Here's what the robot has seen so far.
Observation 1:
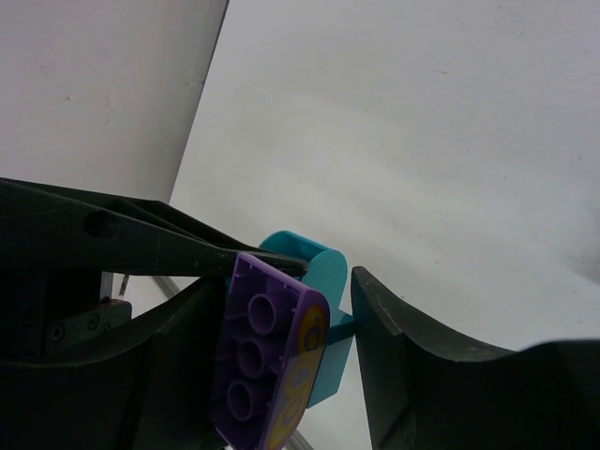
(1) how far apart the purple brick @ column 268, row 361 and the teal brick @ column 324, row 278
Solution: 59 mm.
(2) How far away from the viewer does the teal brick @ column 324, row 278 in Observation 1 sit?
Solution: 163 mm.
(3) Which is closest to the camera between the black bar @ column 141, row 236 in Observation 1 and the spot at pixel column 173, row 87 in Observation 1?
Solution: The black bar @ column 141, row 236 in Observation 1.
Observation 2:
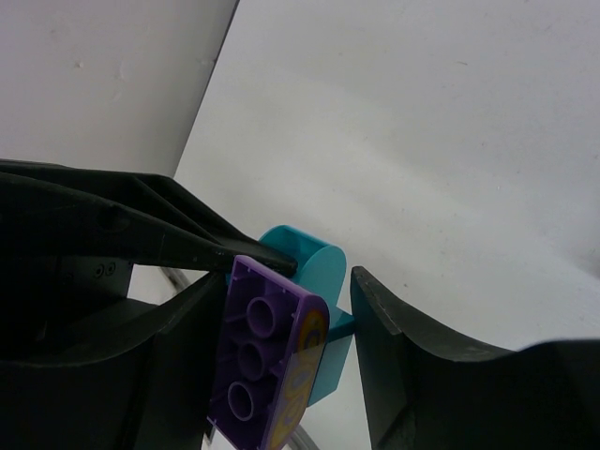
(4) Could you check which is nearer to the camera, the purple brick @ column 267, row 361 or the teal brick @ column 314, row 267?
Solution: The purple brick.
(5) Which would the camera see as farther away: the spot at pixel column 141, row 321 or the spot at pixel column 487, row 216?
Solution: The spot at pixel column 487, row 216.
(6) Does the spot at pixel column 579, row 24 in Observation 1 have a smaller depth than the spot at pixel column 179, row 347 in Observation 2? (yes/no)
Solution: No.
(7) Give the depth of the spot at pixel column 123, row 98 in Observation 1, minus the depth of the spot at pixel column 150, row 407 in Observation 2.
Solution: 547 mm.
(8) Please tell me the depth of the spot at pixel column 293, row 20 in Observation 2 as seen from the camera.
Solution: 492 mm.
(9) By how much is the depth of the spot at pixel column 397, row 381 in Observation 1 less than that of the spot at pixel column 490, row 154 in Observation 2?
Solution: 240 mm.
